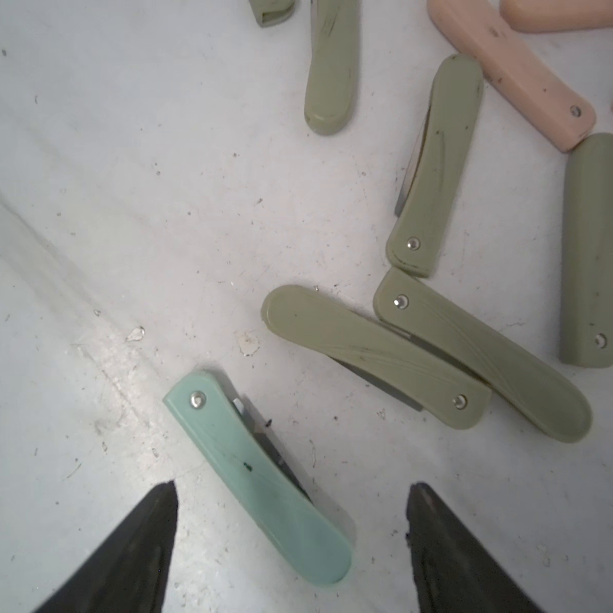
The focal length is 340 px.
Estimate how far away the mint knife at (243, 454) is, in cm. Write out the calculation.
Actual size ≈ 10.0 cm
Edge pixels: (183, 377), (341, 579)
Size in pixels = sqrt((341 - 183)^2 + (579 - 377)^2) = 256 px
Distance from the camera = focal length * actual size / size in pixels = 340 * 10.0 / 256 = 13.3 cm
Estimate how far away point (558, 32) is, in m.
0.17
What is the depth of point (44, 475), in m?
0.14
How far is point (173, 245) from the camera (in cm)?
15.7
